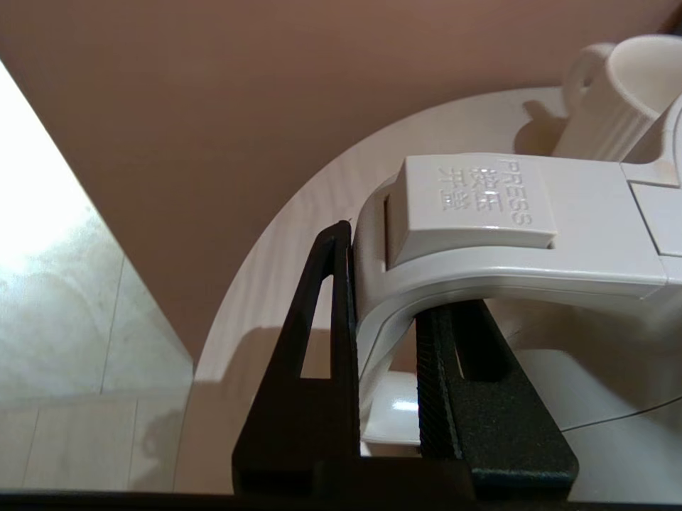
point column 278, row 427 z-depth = 8 centimetres
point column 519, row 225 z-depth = 10 centimetres
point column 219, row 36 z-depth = 39 centimetres
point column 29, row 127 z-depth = 146 centimetres
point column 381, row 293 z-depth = 11 centimetres
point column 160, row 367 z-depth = 107 centimetres
